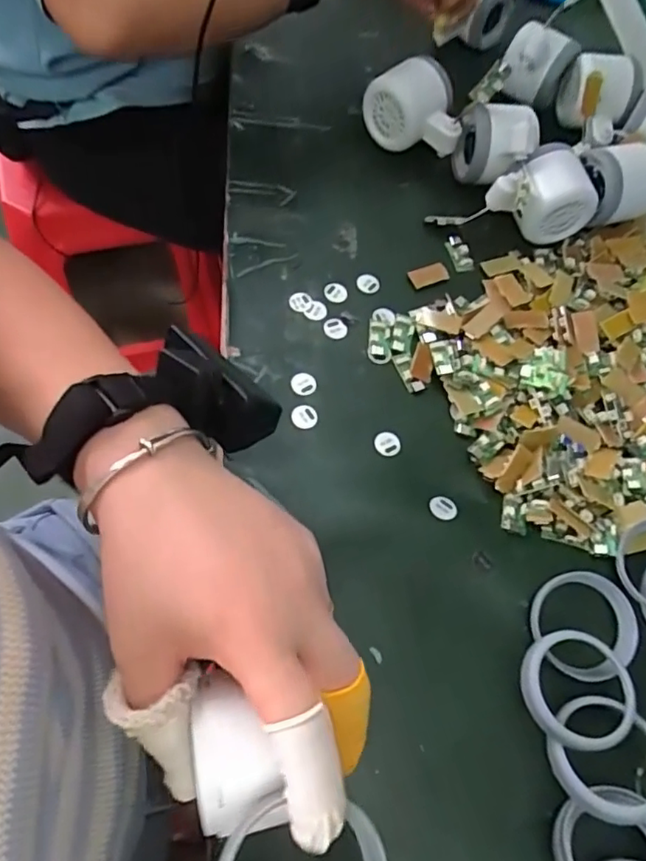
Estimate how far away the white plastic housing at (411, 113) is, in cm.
52.4
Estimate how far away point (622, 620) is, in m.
0.333
